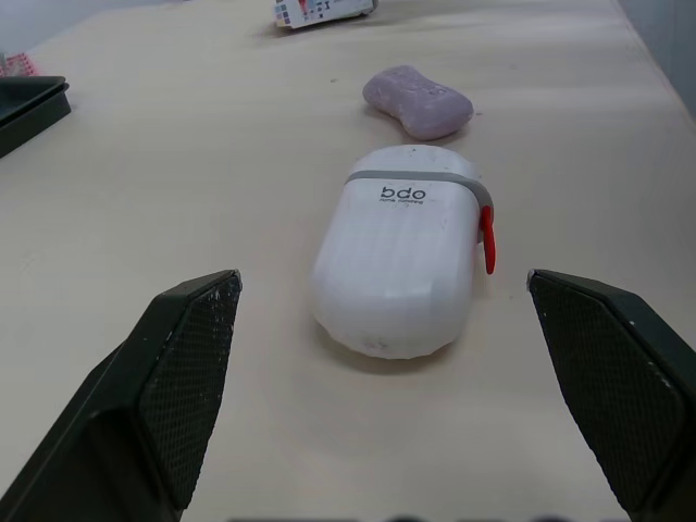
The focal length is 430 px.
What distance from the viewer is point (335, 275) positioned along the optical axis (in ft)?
0.496

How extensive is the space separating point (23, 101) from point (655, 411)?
1.598 ft

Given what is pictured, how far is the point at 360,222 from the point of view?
0.171 meters

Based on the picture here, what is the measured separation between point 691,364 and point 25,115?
0.451m

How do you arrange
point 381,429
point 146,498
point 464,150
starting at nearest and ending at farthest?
point 146,498 → point 381,429 → point 464,150

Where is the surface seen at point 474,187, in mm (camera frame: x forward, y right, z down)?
(179, 52, -32)

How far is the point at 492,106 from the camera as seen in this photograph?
0.942 ft

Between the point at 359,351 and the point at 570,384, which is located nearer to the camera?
the point at 570,384

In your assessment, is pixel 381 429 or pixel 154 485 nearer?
pixel 154 485

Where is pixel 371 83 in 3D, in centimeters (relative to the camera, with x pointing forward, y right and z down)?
(30.3, 1.5, -13.0)

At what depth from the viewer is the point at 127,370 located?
0.200 feet

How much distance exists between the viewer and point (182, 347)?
0.225 ft

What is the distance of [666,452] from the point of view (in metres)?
0.060

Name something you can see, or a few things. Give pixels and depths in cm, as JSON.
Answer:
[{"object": "case", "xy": [404, 261], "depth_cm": 15.1}]

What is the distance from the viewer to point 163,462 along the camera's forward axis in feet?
0.205

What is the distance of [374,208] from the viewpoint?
0.573 ft

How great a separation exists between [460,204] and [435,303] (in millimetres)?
48

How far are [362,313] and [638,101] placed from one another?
0.252m
